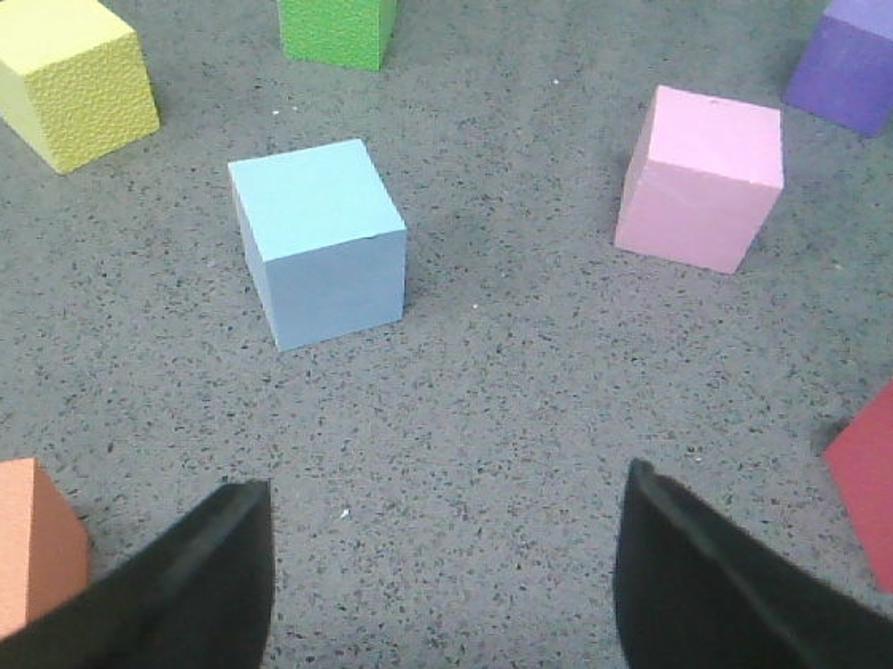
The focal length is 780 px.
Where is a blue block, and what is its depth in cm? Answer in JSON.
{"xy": [322, 223], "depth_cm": 31.8}
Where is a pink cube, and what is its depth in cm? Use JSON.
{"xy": [704, 183], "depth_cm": 36.3}
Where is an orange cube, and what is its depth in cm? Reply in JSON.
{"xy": [10, 540], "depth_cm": 23.0}
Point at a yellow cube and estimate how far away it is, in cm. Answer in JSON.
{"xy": [59, 62], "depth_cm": 36.9}
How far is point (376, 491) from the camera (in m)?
0.314
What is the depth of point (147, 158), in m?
0.419
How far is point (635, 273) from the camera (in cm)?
39.8
